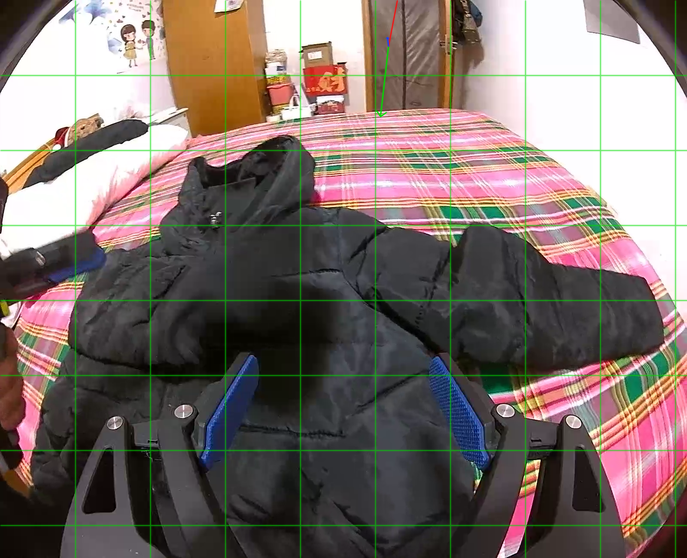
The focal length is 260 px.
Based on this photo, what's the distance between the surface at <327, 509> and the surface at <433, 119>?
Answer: 1067 mm.
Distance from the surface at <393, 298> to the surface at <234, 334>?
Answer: 145 mm.
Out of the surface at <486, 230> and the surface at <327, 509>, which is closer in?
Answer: The surface at <327, 509>.
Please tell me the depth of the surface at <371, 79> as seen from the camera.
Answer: 1976 mm.
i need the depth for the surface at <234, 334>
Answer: 222 mm.
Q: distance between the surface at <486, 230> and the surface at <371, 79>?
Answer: 2633 mm.
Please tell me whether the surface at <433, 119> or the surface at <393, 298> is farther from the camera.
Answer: The surface at <433, 119>.
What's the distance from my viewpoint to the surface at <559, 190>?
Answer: 374 mm.
